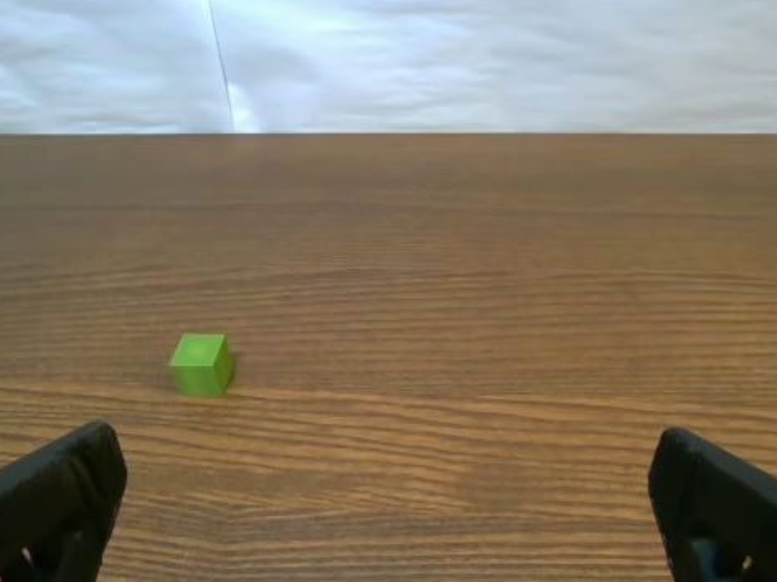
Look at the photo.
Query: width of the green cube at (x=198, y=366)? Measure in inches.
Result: 1.4
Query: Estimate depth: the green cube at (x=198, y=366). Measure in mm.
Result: 314
